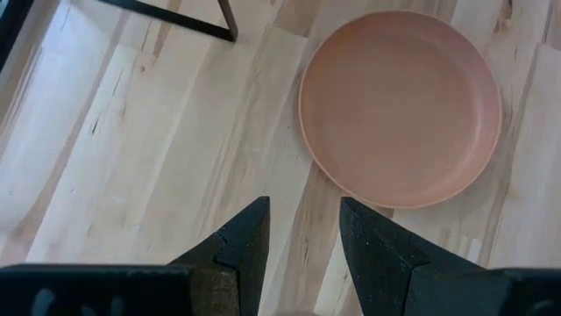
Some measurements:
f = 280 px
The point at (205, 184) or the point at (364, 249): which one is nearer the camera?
point at (364, 249)
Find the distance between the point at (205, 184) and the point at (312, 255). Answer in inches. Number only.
4.8
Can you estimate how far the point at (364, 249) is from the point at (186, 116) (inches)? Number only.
9.3
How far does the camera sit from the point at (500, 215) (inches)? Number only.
10.7
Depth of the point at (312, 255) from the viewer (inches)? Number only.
10.4
